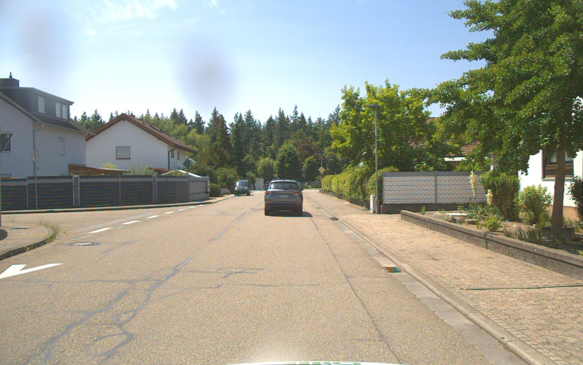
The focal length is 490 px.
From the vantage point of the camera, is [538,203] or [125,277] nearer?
[125,277]

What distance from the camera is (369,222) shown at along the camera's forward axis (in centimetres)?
1808

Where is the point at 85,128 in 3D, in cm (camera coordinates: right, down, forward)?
(-1866, -428, 4334)

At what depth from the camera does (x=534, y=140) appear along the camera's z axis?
10011 mm

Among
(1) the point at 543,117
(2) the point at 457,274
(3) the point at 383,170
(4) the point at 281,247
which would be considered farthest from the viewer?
(3) the point at 383,170

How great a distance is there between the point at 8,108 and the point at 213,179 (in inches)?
881

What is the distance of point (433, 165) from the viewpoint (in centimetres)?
2406

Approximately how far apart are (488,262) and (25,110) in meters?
35.1

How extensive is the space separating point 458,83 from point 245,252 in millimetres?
5646

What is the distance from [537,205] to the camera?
49.8 ft

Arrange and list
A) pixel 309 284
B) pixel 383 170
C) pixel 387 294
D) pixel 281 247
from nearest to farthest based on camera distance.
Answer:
pixel 387 294 → pixel 309 284 → pixel 281 247 → pixel 383 170

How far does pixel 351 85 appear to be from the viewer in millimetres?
27561

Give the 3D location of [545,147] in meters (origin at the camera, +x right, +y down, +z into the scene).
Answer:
(5.23, -0.65, 10.28)

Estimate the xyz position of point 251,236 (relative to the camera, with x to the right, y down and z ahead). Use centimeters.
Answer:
(-125, 149, 1358)

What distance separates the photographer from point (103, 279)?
7837mm

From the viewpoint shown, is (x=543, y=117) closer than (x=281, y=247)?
Yes

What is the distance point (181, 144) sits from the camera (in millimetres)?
57523

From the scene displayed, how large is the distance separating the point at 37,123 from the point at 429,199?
28.0 metres

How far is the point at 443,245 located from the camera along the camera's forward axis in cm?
1140

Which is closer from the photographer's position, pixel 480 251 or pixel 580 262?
pixel 580 262

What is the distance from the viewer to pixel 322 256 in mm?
10094

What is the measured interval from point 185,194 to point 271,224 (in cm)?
2194

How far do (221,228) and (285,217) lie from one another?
5483 mm
